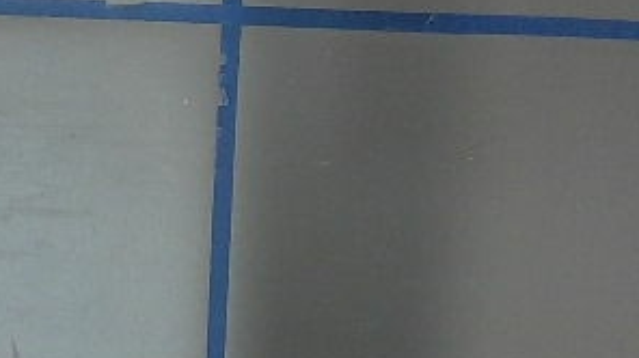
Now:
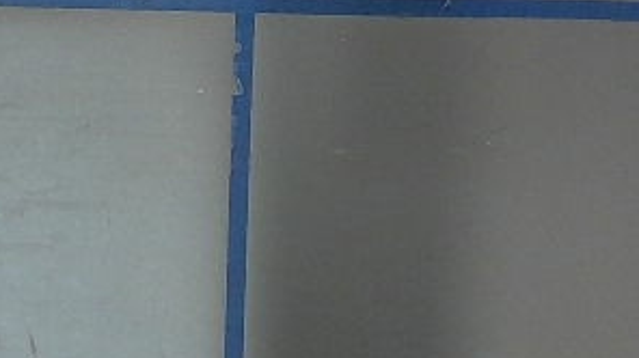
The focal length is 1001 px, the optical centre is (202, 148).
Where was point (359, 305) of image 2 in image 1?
[340, 315]
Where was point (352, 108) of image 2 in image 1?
[336, 121]
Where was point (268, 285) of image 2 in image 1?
[251, 295]
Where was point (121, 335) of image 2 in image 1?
[104, 342]
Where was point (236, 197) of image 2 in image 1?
[220, 207]
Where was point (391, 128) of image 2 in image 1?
[375, 141]
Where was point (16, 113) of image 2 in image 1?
[2, 120]
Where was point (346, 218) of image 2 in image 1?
[329, 230]
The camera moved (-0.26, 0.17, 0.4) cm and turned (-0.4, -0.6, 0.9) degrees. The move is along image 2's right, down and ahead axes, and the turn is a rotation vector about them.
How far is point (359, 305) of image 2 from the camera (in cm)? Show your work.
Same point in image 1: (340, 315)
Lens distortion: small
Without the rotation = (340, 315) rotated by (0.4, 0.6, -0.9) degrees = (353, 306)
Disparity in x = 353 - 359 = -6 px, too small to triangulate
Depth ~ 52.2 cm
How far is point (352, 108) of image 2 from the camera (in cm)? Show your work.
Same point in image 1: (336, 121)
Lens distortion: small
Without the rotation = (336, 121) rotated by (0.4, 0.6, -0.9) degrees = (346, 112)
Disparity in x = 346 - 352 = -6 px, too small to triangulate
Depth ~ 51.0 cm
